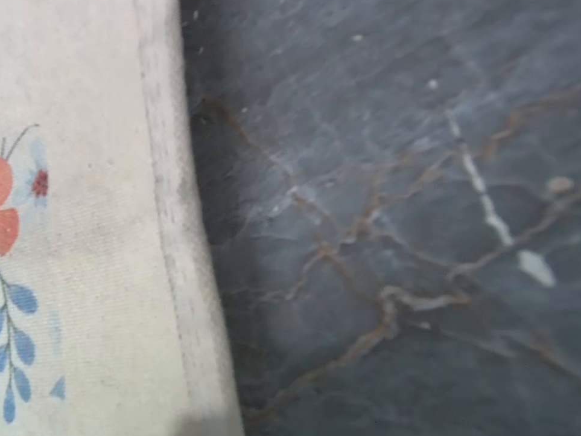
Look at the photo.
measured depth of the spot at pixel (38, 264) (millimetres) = 100
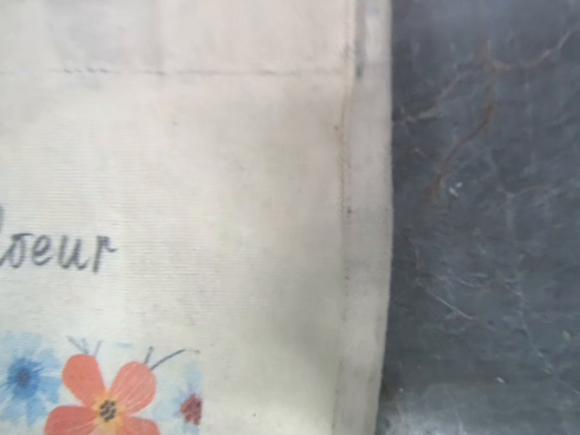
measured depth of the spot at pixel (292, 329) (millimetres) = 123
